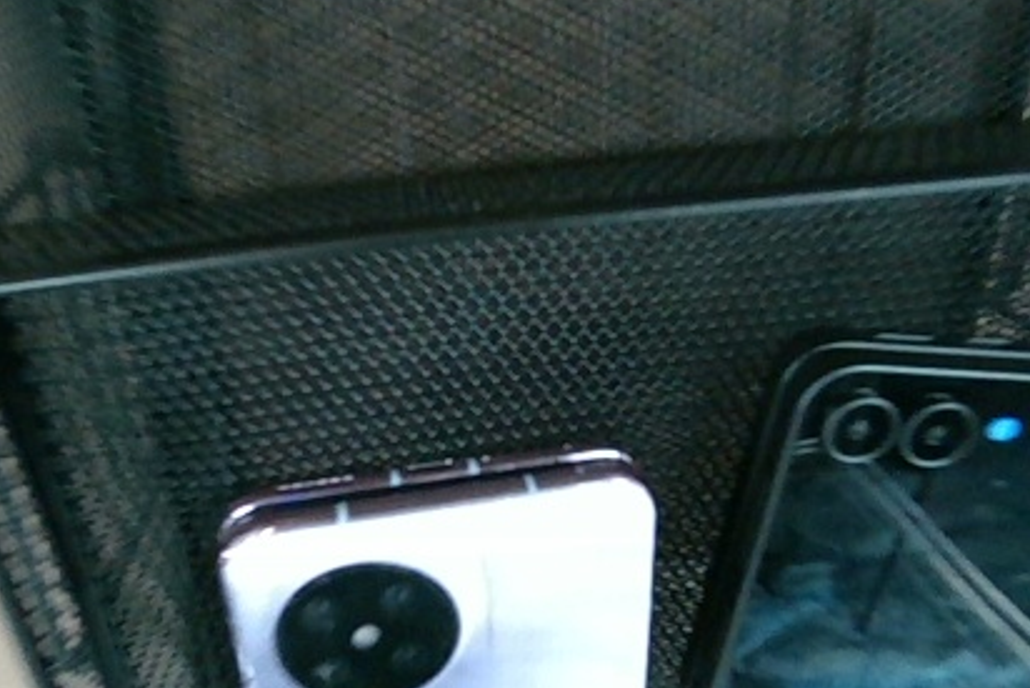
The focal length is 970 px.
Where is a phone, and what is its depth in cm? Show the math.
Pixel: (438, 619)
Endpoints: (243, 687), (648, 619)
Size in pixels = √((648 − 243)² + (687 − 619)²) = 411 px
True size ≈ 7.5 cm
Depth = focal length × true size / size in pixels = 970 × 7.5 / 411 = 17.7 cm
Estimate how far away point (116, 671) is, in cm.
19.8
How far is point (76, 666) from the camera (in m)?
0.188
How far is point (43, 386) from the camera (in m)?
0.169
